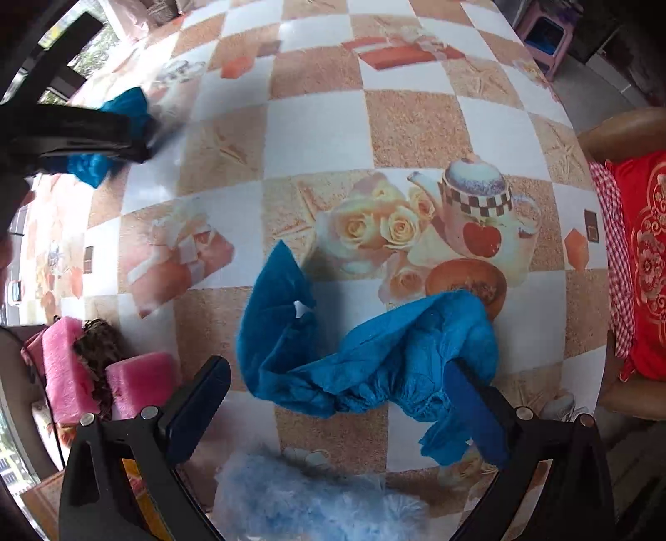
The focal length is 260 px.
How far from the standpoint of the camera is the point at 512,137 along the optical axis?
0.138m

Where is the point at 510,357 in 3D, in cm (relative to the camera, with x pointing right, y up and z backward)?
(11.7, -4.9, -13.8)

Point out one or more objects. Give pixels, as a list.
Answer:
- leopard-print fabric (100, 346)
- red cushion (641, 266)

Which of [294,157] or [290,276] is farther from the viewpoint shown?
[294,157]

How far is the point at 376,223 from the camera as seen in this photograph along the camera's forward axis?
0.146 meters

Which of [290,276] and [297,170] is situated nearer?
[290,276]

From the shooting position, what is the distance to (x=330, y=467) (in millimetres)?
145

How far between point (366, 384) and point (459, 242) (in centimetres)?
9.9

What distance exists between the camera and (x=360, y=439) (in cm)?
14.4

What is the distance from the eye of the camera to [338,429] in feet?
0.476

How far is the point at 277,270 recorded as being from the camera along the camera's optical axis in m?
0.122

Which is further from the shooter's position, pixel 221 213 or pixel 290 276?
pixel 221 213

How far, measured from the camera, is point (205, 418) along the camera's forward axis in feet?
0.253

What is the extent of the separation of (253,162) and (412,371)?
0.533 ft

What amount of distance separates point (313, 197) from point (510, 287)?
139mm

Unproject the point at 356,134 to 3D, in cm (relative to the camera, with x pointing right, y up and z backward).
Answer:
(1.4, 9.8, -14.7)

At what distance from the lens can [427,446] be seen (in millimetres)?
123

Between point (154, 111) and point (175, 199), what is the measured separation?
0.406ft
